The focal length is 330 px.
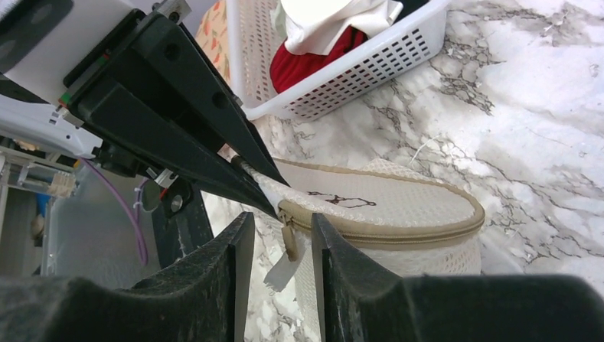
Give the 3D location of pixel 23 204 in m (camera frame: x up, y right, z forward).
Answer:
(-0.235, -1.942, 2.246)

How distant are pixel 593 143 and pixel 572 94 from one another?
0.159 ft

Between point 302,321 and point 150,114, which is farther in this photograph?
point 302,321

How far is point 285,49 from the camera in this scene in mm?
428

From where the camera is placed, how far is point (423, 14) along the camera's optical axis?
0.279 metres

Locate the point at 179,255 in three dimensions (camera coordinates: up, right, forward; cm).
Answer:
(-13.6, -19.7, 52.6)

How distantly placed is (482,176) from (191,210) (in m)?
0.427

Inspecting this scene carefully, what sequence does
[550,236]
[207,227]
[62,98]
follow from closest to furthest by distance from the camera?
1. [62,98]
2. [550,236]
3. [207,227]

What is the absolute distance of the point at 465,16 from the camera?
373 mm

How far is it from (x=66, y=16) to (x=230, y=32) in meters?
0.335

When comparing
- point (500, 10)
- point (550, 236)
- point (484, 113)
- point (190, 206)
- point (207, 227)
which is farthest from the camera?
point (190, 206)

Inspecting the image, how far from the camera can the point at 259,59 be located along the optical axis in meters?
0.454

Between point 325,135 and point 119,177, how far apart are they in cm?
53.9

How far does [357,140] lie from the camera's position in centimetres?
40.4

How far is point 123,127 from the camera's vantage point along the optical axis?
5.81 inches

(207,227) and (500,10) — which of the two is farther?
(207,227)

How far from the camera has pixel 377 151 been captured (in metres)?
0.383

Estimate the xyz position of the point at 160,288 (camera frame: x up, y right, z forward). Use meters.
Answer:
(-0.023, -0.028, 0.064)

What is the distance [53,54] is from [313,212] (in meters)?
0.129

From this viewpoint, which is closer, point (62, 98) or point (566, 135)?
point (62, 98)

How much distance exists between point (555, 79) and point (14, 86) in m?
0.434

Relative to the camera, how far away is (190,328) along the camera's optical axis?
0.059m

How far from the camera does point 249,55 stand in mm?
443
